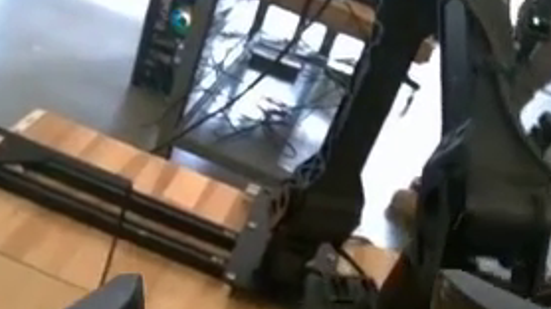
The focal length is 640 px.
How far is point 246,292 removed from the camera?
2.404ft

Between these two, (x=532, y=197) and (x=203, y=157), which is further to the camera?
(x=203, y=157)

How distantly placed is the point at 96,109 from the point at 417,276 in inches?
93.85

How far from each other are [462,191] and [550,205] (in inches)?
2.19

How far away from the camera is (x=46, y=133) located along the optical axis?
860 millimetres

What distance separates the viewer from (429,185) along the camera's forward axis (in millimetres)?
415

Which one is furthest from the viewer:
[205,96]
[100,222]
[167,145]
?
[205,96]

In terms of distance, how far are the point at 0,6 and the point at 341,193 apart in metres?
2.97

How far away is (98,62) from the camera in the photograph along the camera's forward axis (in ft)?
9.79

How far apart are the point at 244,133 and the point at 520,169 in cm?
221.9

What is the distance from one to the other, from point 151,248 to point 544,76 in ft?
6.08

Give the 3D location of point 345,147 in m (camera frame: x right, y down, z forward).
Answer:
(0.067, -0.006, 0.633)

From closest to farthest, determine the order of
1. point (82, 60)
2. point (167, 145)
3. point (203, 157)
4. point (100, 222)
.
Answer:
point (100, 222), point (167, 145), point (203, 157), point (82, 60)

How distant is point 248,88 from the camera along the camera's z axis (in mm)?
2662

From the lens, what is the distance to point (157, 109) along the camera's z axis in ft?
9.17

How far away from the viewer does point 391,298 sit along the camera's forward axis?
0.44m

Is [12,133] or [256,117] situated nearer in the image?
[12,133]

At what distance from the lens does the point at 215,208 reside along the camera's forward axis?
84.3 centimetres

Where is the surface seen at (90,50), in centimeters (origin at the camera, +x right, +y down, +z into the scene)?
(-89.4, -49.8, 305.8)

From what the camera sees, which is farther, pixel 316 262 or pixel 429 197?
pixel 316 262

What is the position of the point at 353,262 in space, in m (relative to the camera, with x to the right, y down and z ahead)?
(0.093, 0.131, 0.776)

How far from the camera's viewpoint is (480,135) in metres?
0.40

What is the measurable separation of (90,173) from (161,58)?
216.3cm
